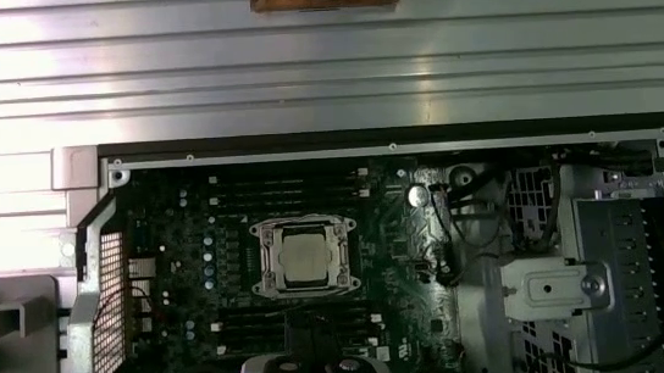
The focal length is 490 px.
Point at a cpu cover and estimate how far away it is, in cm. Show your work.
Pixel: (269, 257)
Endpoints: (260, 258), (348, 254)
Apparent span = √((348 - 260)² + (258 - 254)²) = 88 px
Real span ≈ 8.4 cm
Depth = focal length × real span / apparent span = 490 × 8.4 / 88 = 46.8 cm
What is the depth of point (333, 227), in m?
0.463
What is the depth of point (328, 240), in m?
0.460
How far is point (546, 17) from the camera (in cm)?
52.3
